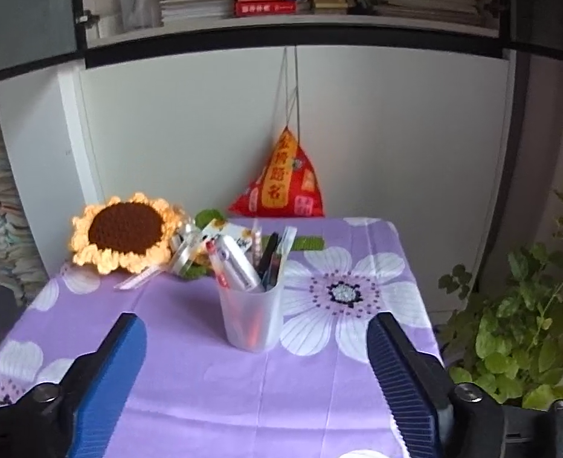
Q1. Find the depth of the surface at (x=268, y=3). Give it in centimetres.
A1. 69.4 cm.

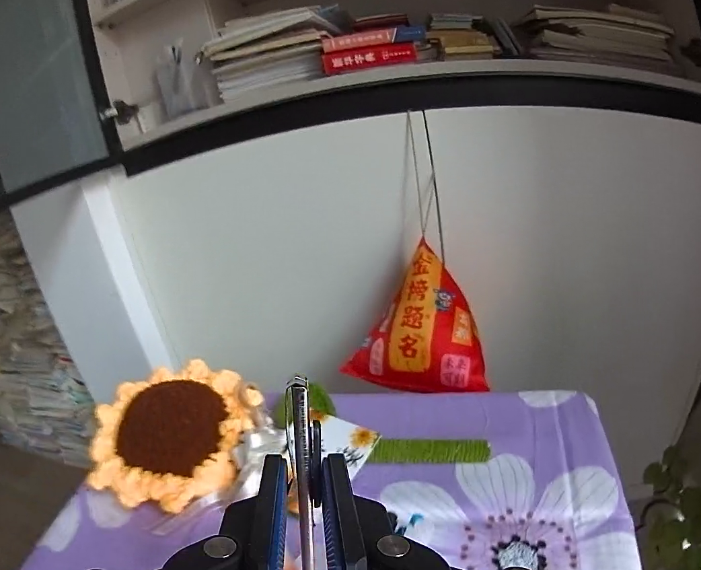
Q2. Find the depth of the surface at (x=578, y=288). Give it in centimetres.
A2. 58.1 cm.

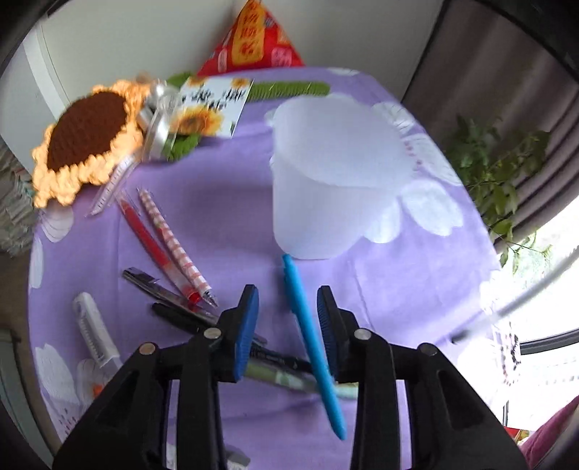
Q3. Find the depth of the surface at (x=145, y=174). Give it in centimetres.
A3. 18.7 cm.

